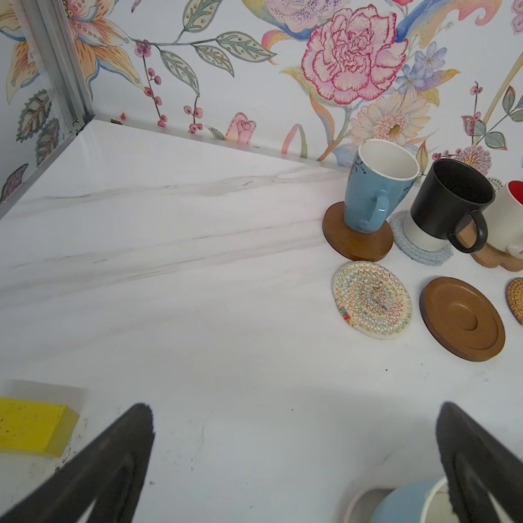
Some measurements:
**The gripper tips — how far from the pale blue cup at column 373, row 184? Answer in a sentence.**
The pale blue cup at column 373, row 184 sits 30.7cm from the gripper's fingertips.

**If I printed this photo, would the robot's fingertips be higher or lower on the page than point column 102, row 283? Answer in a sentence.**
The robot's fingertips are lower in the photo.

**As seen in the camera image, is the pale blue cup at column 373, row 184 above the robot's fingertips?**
Yep.

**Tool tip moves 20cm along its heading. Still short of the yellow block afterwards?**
nope

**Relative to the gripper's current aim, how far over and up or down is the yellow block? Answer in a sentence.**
The lateral and vertical move bringing the gripper in line with the yellow block is 20.7cm to the left and 10.8cm down.

